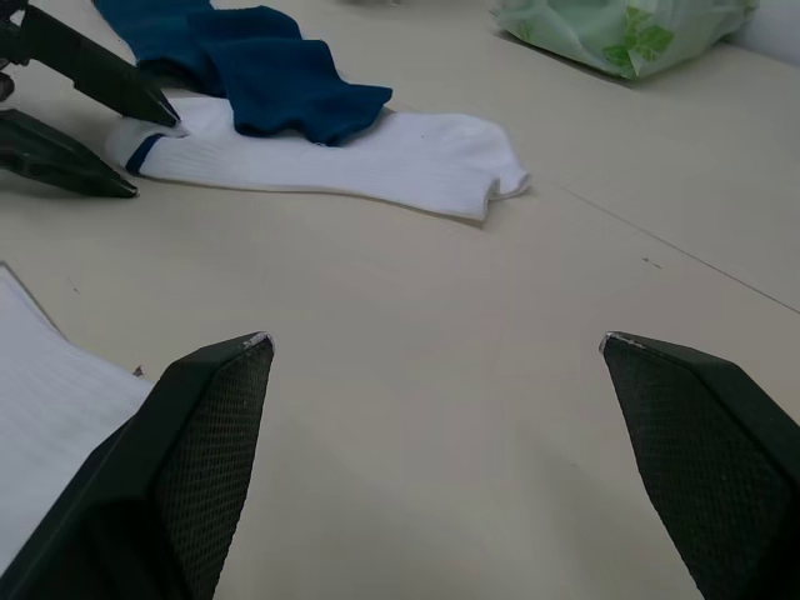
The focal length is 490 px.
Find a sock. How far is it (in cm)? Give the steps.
Location: (438, 163)
Edges: (120, 122), (528, 174)
Size in pixels = √((528 − 120)² + (174 − 122)²) = 411 px
True size ≈ 21.1 cm
Distance from the camera = focal length × true size ÷ size in pixels = 490 × 21.1 ÷ 411 = 25.2 cm
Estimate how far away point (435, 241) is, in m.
0.22
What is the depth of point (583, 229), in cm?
24.3
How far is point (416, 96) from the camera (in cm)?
32.3
